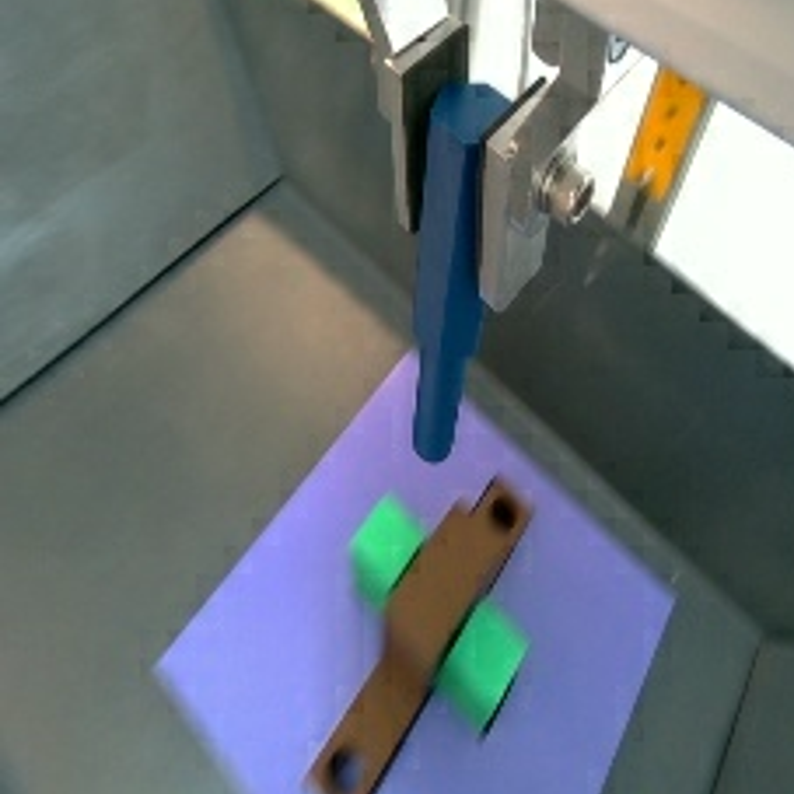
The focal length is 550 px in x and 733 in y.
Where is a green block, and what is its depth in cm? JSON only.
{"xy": [487, 655], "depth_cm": 28.2}
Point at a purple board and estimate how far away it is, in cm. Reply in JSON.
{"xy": [271, 662], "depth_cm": 32.1}
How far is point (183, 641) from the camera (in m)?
0.32
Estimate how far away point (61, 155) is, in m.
0.46
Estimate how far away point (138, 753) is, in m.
0.34
